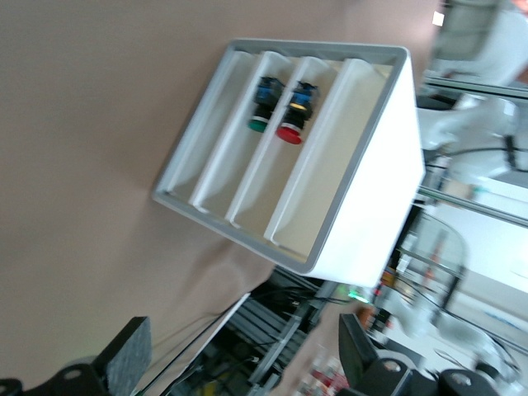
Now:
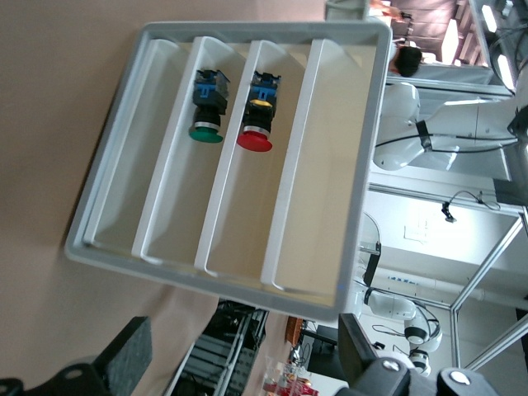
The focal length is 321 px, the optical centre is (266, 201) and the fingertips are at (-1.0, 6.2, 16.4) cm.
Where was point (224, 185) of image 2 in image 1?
[258, 164]
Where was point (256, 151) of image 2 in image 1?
[290, 143]
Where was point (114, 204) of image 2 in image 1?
[190, 167]
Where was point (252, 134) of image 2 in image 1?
[286, 129]
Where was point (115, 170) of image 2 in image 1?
[193, 144]
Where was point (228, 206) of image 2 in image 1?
[263, 182]
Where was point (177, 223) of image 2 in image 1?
[225, 188]
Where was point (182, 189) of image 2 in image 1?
[234, 164]
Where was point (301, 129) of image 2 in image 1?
[318, 129]
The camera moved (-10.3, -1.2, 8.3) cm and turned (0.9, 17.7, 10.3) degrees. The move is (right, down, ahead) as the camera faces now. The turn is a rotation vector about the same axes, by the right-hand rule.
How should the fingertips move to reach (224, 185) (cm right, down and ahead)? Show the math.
Match in image 1: (258, 164)
Lens distortion: small
Corrected for the turn = (258, 164) rotated by (-0.9, -17.7, -10.3) degrees = (149, 178)
Shift in x = 149 - 224 = -75 px
Pixels from centre = 149 - 266 = -117 px
Depth = (focal length * move right - pixels from centre * move ahead) / shift = (321 * (-10.3) - (-117) * 8.3) / (-75) = (-3306.3 - (-971.1)) / (-75) = -2335.2 / (-75) = 31.1 cm
Right of the camera = (x - centre x) * depth / focal length = (224 - 266) * 31.1 / 321 = -4.1 cm
Down from the camera = (y - centre y) * depth / focal length = (185 - 201) * 31.1 / 321 = -1.6 cm
From the fingertips = (right, down, depth) - fingertips = (-4.1, -1.6, 31.1) - (-1.0, 6.2, 16.4) = (-3.1, -7.8, 14.7) cm
If I closed now, would that point be between the fingertips? no
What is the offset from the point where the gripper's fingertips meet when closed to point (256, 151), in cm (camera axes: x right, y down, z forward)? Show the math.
Match in image 1: (290, 143)
Lens distortion: small
Corrected for the turn = (290, 143) rotated by (-0.9, -17.7, -10.3) degrees = (179, 152)
Shift in x = 179 - 256 = -77 px
Pixels from centre = 179 - 266 = -87 px
Depth = (focal length * move right - pixels from centre * move ahead) / shift = (321 * (-10.3) - (-87) * 8.3) / (-77) = (-3306.3 - (-722.1)) / (-77) = -2584.2 / (-77) = 33.6 cm
Right of the camera = (x - centre x) * depth / focal length = (256 - 266) * 33.6 / 321 = -1.0 cm
Down from the camera = (y - centre y) * depth / focal length = (151 - 201) * 33.6 / 321 = -5.2 cm
From the fingertips = (right, down, depth) - fingertips = (-1.0, -5.2, 33.6) - (-1.0, 6.2, 16.4) = (0.0, -11.4, 17.2) cm
If I closed now, would that point be between the fingertips? no
